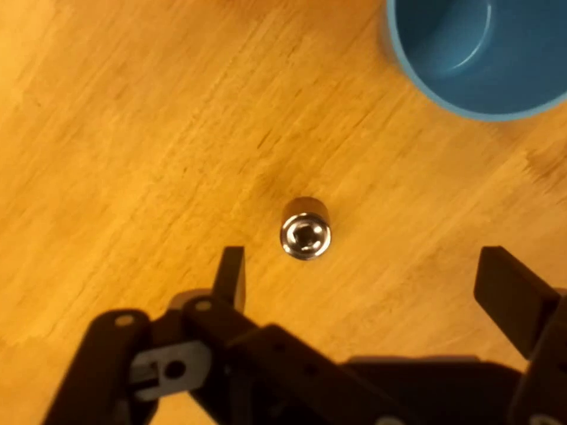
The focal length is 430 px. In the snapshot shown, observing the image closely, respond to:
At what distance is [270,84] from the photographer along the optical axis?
22.8 cm

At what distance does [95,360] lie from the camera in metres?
0.09

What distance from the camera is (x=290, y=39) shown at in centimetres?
22.0

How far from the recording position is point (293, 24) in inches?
8.60

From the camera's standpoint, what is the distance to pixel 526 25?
0.609 ft

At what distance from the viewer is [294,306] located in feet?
0.88

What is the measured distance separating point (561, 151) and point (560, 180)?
0.02 meters

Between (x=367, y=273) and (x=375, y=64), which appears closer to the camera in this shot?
(x=375, y=64)

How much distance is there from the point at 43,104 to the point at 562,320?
256mm

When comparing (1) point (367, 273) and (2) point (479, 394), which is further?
(1) point (367, 273)

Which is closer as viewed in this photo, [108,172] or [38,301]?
[108,172]

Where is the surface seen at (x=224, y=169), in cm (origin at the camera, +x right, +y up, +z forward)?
(-3.3, 2.4, 24.4)

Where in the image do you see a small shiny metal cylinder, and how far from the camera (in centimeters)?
(306, 234), 22.1 centimeters

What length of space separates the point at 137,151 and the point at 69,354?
0.15m

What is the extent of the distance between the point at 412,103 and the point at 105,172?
17.4 centimetres

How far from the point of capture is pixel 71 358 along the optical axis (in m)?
0.29

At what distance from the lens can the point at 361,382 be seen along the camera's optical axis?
0.254 feet

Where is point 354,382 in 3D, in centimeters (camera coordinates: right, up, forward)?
(1.3, -3.0, 7.7)
